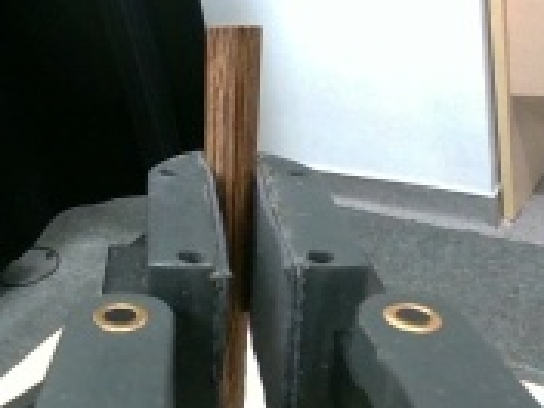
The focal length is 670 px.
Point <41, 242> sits 1.94 m from the camera.
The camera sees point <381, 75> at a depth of 1.65 m.
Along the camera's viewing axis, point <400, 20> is 1.55 m out.
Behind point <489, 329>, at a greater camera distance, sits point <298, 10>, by 0.30 m.
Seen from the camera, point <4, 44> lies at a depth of 1.57 m.
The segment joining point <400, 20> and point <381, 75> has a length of 0.15 m.
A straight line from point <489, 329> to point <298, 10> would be 0.86 m long.
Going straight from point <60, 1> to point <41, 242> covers 0.72 m.
